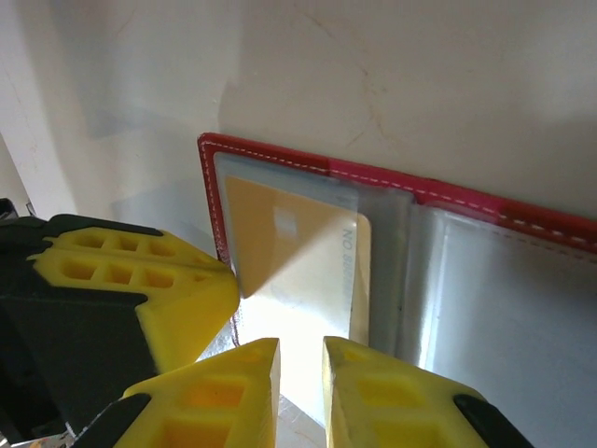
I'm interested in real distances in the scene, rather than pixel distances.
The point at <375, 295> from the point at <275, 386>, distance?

0.032 m

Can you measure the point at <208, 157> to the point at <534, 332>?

0.108 m

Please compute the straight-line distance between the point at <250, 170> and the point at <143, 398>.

0.065 m

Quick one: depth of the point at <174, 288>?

0.117 m

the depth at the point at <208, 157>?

0.131 m

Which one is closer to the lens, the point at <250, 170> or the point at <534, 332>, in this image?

The point at <534, 332>

